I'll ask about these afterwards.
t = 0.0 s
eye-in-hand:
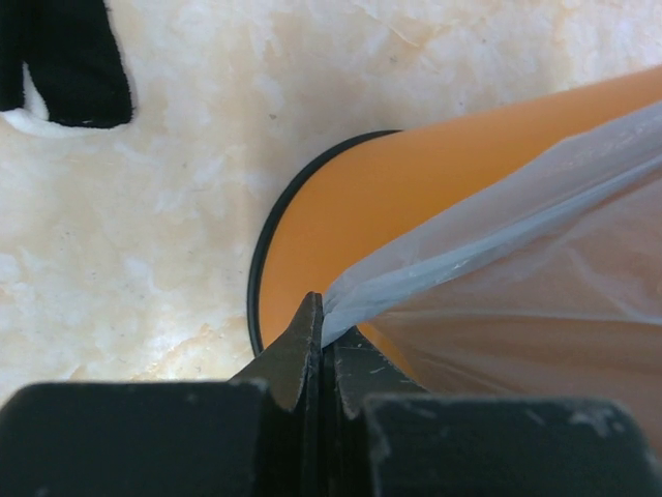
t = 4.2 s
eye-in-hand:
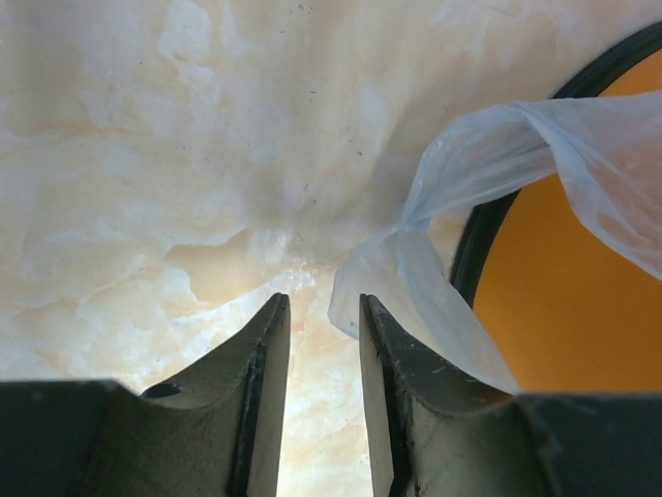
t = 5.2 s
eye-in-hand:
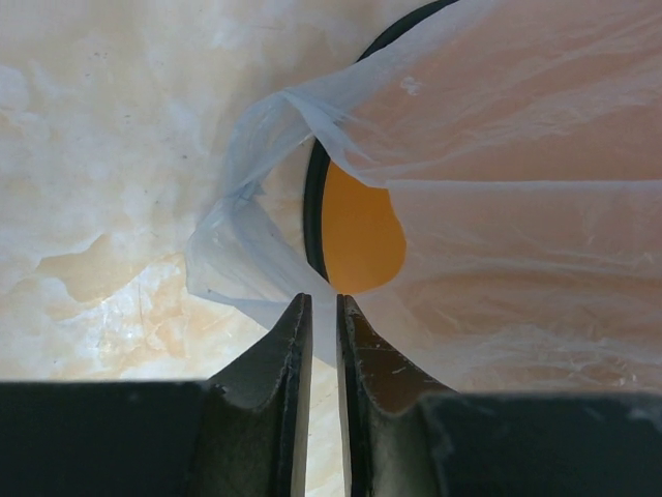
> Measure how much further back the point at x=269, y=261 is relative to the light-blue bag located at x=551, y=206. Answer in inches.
~1.3in
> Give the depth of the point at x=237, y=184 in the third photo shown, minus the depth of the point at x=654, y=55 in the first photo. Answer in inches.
-8.8in
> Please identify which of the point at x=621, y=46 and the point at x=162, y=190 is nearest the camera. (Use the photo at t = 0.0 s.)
the point at x=162, y=190
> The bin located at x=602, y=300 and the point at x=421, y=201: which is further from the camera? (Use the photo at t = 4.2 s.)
the point at x=421, y=201
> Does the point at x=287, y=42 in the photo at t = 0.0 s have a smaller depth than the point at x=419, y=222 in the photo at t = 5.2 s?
no
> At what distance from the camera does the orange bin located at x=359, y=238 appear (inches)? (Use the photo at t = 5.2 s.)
~8.8in
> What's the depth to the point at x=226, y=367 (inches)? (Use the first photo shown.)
~11.1in
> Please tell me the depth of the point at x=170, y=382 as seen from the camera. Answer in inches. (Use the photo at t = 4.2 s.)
~3.2in
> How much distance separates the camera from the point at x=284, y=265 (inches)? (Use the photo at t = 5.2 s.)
~9.3in
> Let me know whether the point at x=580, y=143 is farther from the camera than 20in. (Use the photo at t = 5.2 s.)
no
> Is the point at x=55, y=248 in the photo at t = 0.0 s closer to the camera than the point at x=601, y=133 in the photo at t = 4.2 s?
no
